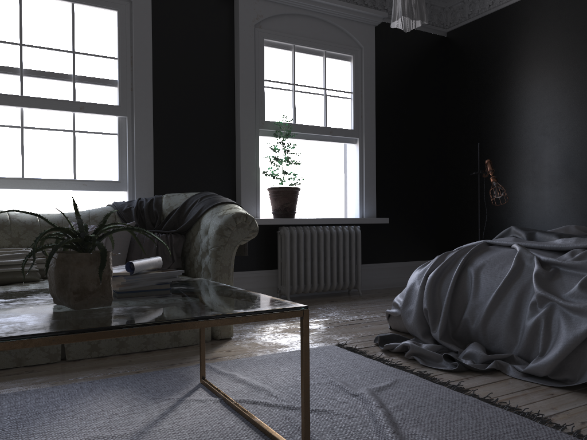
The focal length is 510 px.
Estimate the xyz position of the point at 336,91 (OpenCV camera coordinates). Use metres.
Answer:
(0.52, -1.67, 6.14)

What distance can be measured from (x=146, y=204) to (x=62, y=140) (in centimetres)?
111

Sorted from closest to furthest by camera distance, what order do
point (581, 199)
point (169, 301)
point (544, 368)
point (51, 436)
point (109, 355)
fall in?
point (169, 301), point (51, 436), point (544, 368), point (109, 355), point (581, 199)

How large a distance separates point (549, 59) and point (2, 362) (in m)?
6.09

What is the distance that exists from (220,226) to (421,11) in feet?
6.58

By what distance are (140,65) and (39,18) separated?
0.92 meters

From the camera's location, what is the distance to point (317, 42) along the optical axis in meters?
5.97

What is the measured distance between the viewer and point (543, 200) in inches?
232

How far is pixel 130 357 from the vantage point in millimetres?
3285

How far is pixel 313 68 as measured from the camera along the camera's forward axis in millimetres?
5977

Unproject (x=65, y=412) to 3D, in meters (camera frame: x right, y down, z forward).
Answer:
(-1.03, 0.83, 2.30)

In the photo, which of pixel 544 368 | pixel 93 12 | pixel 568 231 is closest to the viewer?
pixel 544 368

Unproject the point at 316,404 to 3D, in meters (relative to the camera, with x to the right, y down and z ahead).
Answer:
(0.11, 0.81, 2.38)

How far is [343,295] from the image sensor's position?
600 centimetres

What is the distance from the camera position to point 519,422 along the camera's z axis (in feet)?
7.02

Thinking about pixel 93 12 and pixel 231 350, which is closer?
pixel 231 350

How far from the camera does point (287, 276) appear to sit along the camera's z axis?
18.0 feet

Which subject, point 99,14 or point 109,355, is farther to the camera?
point 99,14

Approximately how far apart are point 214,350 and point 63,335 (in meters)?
2.12

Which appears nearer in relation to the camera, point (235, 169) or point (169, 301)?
point (169, 301)

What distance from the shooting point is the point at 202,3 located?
5.39 meters

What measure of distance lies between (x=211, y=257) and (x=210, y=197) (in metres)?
0.70

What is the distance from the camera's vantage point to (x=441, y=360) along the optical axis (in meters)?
3.02
